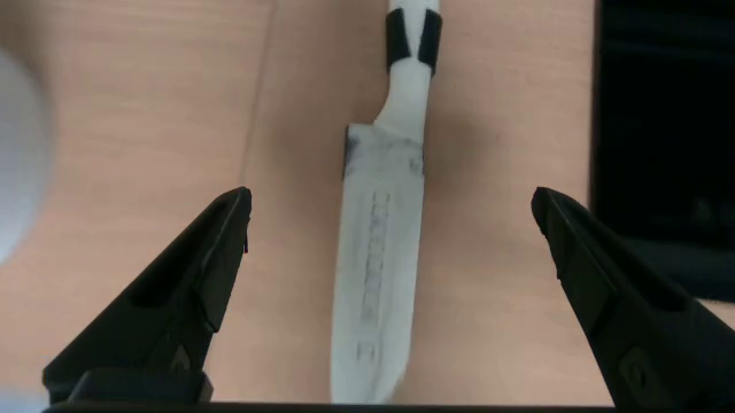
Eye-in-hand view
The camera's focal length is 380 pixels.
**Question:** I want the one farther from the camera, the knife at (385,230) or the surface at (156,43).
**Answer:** the surface at (156,43)

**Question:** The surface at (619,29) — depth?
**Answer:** ~225 mm

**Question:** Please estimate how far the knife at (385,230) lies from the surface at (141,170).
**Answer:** ~144 mm

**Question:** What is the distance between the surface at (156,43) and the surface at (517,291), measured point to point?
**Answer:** ~258 mm

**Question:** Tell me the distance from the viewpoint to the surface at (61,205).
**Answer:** ~210 mm

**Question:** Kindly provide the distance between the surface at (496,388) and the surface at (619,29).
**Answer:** ~222 mm

